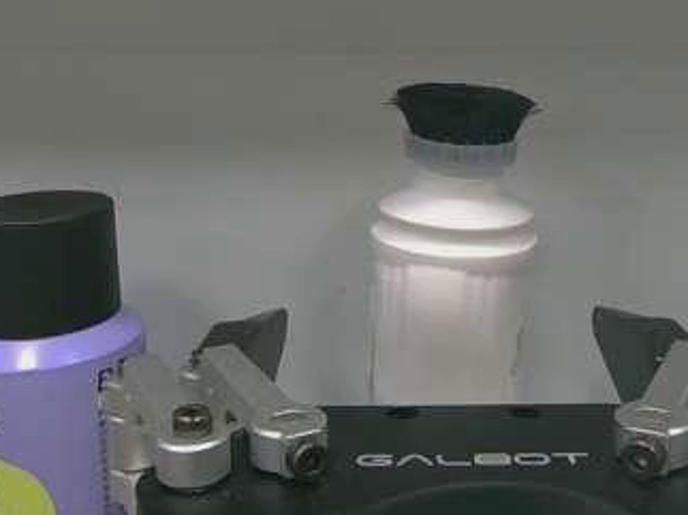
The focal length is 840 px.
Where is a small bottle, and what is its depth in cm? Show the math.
Pixel: (456, 240)
Edge pixels: (372, 244), (535, 244)
Size in pixels = 535 - 372 = 163 px
True size ≈ 3.7 cm
Distance = focal length × true size / size in pixels = 840 × 3.7 / 163 = 19.1 cm
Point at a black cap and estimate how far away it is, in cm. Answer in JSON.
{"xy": [39, 251], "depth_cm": 18.6}
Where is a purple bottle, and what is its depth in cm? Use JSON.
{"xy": [48, 332], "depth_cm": 18.8}
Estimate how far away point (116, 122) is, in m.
0.254
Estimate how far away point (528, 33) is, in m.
0.254
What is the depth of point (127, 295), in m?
0.263
